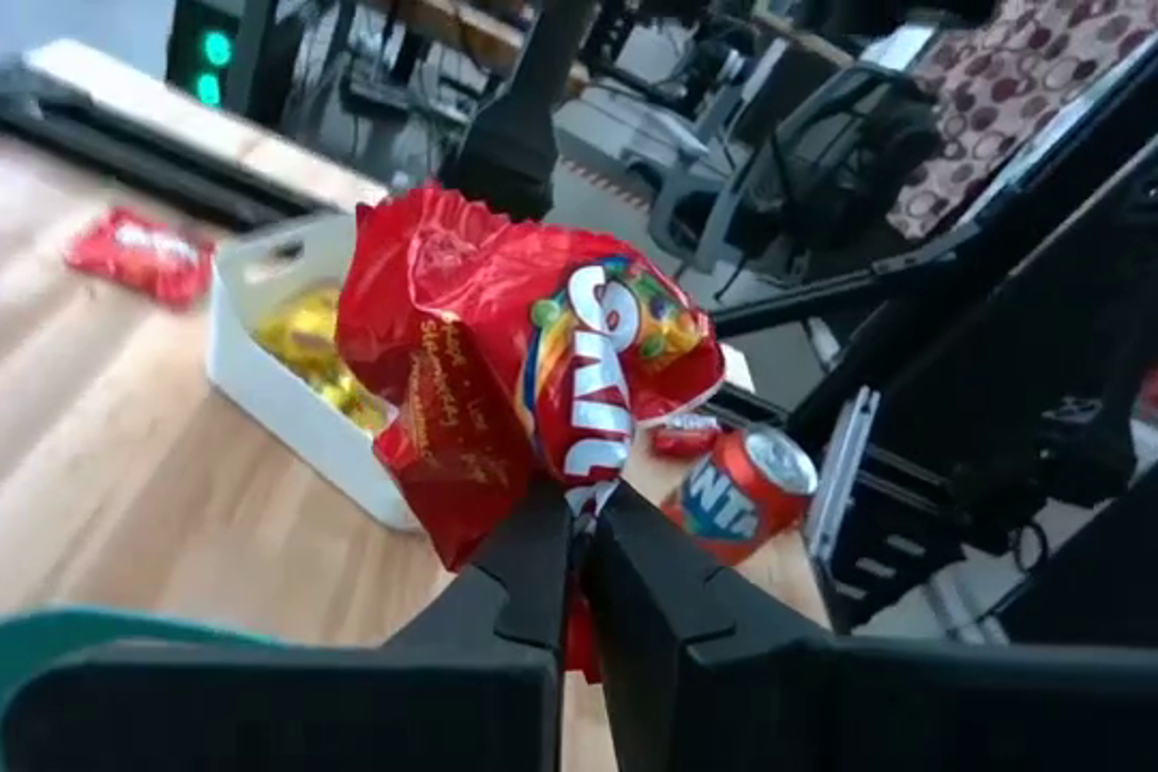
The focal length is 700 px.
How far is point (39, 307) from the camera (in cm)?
42.0
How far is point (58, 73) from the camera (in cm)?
57.9
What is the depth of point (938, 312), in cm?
55.0
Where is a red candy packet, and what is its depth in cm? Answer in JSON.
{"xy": [522, 333], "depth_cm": 9.8}
